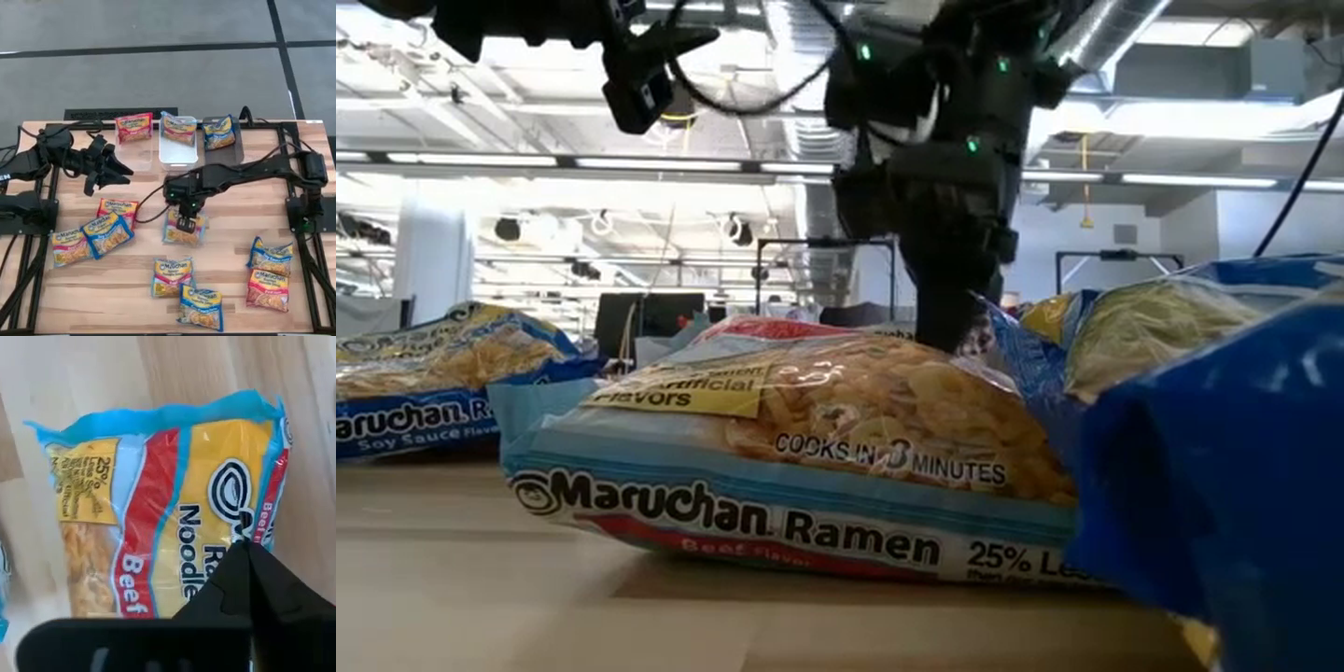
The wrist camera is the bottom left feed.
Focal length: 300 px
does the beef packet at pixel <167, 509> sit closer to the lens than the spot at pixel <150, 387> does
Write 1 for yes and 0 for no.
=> 1
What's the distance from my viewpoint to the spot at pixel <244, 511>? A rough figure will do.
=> That's 11 cm.
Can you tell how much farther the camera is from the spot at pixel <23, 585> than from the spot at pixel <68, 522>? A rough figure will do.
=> Something like 7 cm.
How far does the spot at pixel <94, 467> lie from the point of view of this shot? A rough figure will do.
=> It's about 13 cm away.
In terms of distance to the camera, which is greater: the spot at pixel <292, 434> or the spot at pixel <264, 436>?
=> The spot at pixel <292, 434> is deeper.
